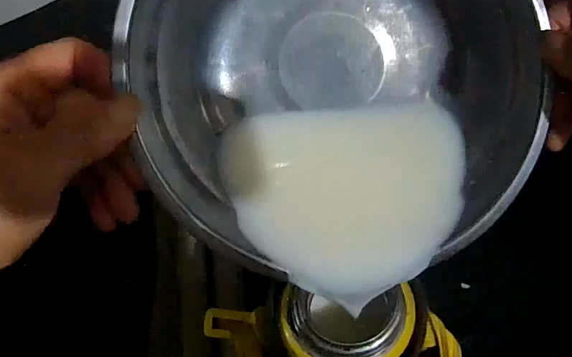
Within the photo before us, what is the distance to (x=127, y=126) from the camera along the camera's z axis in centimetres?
15.9

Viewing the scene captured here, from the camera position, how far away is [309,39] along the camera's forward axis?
21.9 centimetres

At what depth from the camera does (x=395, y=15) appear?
215 millimetres

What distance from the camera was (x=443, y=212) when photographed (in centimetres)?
19.2

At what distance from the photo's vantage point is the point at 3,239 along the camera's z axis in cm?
12.8

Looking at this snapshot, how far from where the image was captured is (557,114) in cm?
16.7

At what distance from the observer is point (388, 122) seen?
0.716 feet

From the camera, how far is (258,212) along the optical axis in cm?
19.8

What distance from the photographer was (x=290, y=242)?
0.191 metres
